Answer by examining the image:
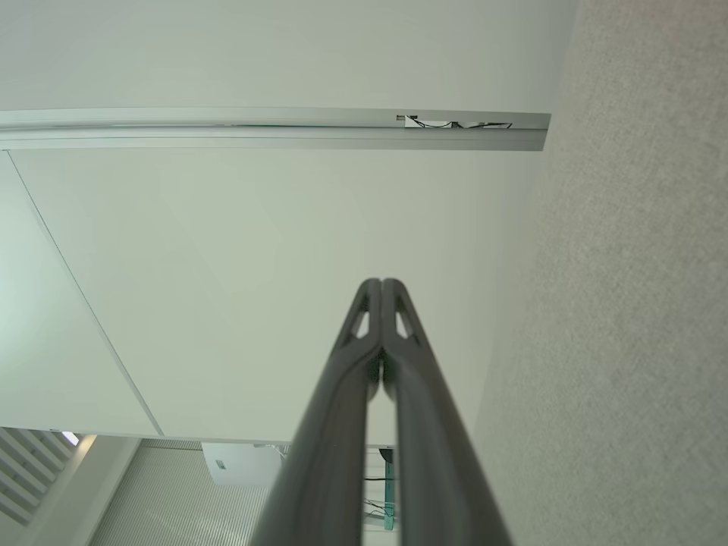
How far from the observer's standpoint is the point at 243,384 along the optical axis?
1104 millimetres

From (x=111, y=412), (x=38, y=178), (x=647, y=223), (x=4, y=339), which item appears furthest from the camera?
(x=111, y=412)

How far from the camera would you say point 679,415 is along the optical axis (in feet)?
0.526

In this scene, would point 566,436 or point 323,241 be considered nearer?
point 566,436

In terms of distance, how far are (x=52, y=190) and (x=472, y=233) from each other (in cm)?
85.3

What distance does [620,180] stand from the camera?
0.689ft

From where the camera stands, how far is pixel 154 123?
0.677m

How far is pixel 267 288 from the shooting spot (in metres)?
0.879

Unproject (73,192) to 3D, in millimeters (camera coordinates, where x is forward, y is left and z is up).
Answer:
(766, 583, 163)

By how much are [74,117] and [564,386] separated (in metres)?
0.867

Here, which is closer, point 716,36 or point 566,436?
point 716,36

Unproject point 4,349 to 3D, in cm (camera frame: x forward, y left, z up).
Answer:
(109.6, 103.8, -22.1)

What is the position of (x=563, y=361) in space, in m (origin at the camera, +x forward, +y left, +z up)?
(0.276, -0.153, -0.068)

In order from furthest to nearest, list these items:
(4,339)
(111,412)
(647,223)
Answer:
1. (111,412)
2. (4,339)
3. (647,223)

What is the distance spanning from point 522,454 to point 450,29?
57.7 cm

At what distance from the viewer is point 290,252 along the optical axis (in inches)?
31.95

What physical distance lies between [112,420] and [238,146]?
112.9 centimetres

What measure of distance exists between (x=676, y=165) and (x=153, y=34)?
2.324ft

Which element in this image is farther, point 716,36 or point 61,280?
point 61,280

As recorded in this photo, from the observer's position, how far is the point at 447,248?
771 millimetres

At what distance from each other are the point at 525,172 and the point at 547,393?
47.9cm

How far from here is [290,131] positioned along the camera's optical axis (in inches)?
26.06

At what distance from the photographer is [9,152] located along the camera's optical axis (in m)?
0.728
